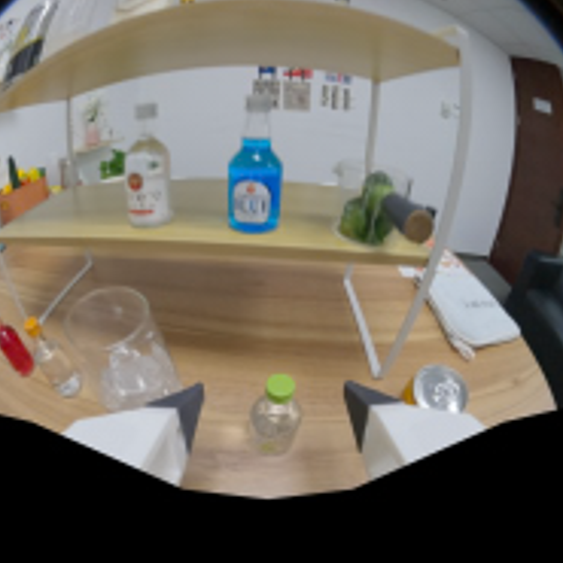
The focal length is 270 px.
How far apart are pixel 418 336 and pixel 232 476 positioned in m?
0.295

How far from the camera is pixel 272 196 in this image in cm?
18.0

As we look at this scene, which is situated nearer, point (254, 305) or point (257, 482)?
point (257, 482)

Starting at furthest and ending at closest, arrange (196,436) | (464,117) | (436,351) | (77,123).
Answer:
(77,123) → (436,351) → (196,436) → (464,117)

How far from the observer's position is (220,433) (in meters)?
0.212

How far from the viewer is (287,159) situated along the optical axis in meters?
1.820

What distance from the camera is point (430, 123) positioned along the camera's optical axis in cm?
161.4

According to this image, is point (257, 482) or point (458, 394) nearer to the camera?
point (458, 394)

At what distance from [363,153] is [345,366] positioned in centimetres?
191.4

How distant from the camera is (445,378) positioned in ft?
0.539

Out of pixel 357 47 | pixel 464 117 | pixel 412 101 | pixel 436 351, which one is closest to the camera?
pixel 464 117

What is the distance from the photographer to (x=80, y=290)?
35.1 centimetres

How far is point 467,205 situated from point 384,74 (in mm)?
2496

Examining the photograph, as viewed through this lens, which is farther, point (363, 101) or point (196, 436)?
point (363, 101)

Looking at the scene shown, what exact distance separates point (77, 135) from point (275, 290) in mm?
1484

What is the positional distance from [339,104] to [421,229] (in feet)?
6.382

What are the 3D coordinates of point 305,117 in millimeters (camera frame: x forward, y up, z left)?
(1639, 1169, -189)

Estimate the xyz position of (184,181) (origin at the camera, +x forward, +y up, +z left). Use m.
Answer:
(0.325, 0.135, 0.132)

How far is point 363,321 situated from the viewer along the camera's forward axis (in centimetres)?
35.4

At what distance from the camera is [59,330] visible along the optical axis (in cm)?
27.2

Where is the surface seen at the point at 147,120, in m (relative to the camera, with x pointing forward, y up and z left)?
(0.152, 0.118, 0.099)

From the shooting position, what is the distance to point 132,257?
1.489ft

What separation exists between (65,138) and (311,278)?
1.453 m
